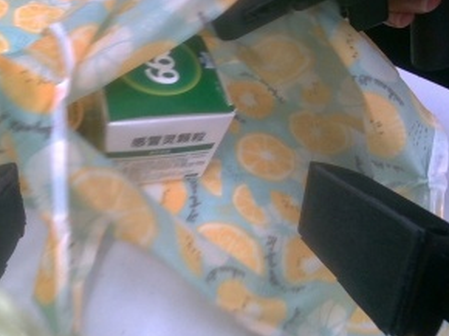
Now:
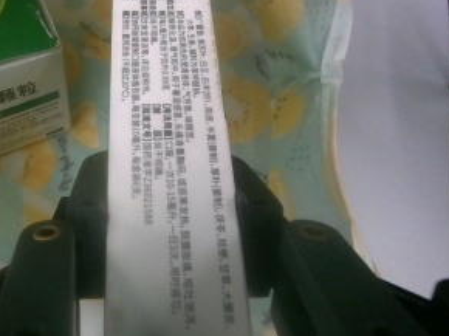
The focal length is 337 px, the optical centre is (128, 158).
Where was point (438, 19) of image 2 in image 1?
out of view
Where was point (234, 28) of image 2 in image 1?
[341, 130]
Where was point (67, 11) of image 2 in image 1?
hidden
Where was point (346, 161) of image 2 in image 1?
hidden
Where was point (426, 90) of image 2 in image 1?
out of view
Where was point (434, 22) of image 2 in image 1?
out of view
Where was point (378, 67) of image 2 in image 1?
out of view
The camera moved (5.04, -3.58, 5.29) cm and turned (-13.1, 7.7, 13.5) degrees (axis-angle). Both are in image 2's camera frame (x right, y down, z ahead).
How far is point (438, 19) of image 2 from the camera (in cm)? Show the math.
Same point in image 1: out of view, so can't triangulate
Estimated depth ≈ 28.5 cm
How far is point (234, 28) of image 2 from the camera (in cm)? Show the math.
Same point in image 1: (341, 130)
Lens distortion: small
Corrected for the turn = (341, 130) rotated by (13.1, -7.7, -13.5) degrees = (272, 11)
Shift in x = 272 - 234 = 38 px
Pixels from centre = 272 - 128 = 144 px
Depth = (focal length * move right - pixels from centre * move ahead) / shift = (337 * 5.04 - 144 * 5.29) / 38 = (1698.48 - 761.76) / 38 = 936.72 / 38 = 24.7 cm
